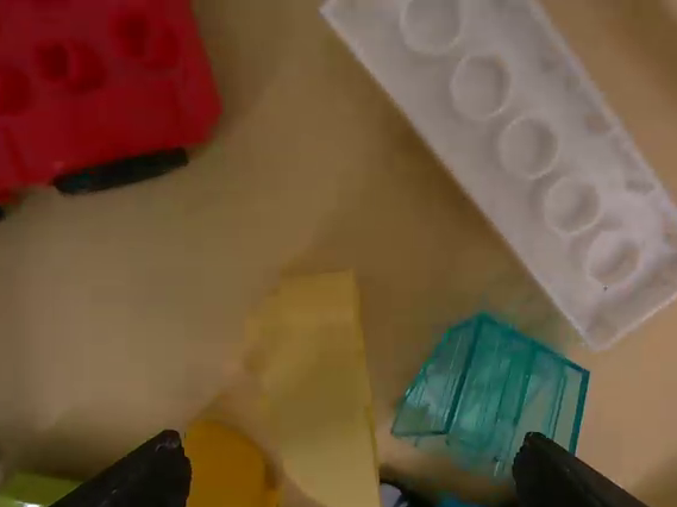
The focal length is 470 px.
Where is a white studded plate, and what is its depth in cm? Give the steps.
Position in the image: (527, 149)
Edges: (460, 184), (589, 79)
Apparent span = sqrt((589 - 460)^2 + (184 - 79)^2) = 166 px
Physical span: about 3.3 cm
Depth = focal length * physical span / apparent span = 470 * 3.3 / 166 = 9.3 cm
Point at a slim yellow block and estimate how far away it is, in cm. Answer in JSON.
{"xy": [319, 399], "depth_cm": 9.5}
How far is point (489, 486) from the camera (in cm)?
13.5
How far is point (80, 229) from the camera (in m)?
0.119
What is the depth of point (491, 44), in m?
0.094
